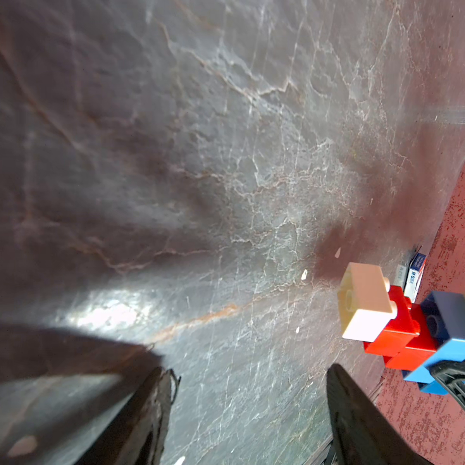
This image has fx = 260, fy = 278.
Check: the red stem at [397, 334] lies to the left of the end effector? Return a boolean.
false
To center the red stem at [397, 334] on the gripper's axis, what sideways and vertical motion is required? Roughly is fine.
Shift 9 cm right and 3 cm down.
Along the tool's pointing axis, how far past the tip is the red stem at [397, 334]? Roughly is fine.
Around 5 cm forward.
